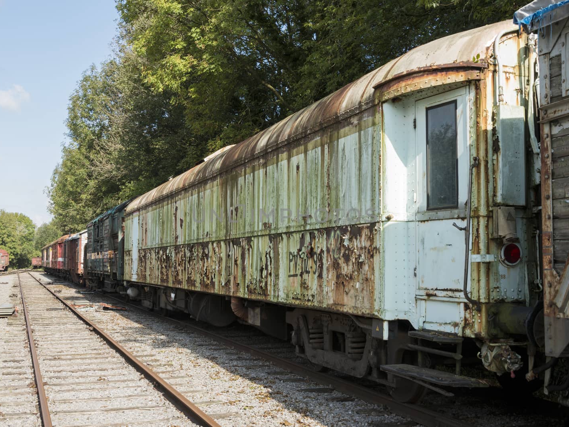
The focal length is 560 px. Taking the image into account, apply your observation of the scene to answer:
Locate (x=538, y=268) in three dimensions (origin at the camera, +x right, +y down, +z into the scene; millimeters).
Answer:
(2050, 443, 4504)

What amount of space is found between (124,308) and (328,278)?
13.4 metres

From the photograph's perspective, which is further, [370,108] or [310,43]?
[310,43]

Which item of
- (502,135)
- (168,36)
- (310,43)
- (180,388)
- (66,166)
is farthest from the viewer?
(66,166)

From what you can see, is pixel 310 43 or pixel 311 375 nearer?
pixel 311 375

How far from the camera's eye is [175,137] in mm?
26504

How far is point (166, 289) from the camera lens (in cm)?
1451

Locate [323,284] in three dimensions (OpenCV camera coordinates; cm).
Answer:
(44, 79, 629)

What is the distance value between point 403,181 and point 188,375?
4392 millimetres

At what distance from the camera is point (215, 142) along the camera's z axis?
780 inches

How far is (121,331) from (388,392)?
26.7 ft

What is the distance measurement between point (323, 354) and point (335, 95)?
3111 millimetres

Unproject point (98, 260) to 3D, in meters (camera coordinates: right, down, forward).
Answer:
(-8.20, 2.09, 24.58)

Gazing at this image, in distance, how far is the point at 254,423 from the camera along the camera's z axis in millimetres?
5535

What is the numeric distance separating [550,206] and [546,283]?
0.51m

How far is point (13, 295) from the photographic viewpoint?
999 inches

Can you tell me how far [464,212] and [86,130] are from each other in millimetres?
41231

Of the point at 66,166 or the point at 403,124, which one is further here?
the point at 66,166

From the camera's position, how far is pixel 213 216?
34.2 feet

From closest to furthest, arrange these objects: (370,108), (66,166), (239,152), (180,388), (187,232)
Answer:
(370,108) → (180,388) → (239,152) → (187,232) → (66,166)

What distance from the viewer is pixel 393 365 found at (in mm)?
5002

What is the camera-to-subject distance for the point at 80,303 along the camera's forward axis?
2028 centimetres

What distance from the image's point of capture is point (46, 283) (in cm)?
3800
